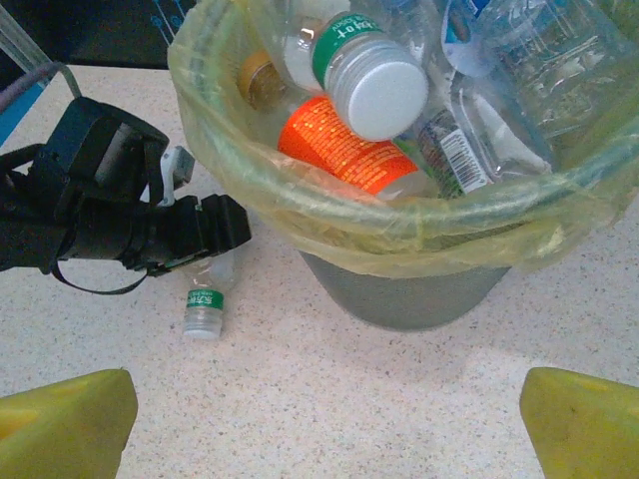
Side offset from my fingertips to the white cap at x=377, y=87?

right by 22 millimeters

From the tips of the fingers, how far is it to the bin at x=404, y=263?

102 millimeters

Teleop check — nudging the hand 200 millimeters forward, would it still be short of the white cap at x=377, y=87? True or false?

false

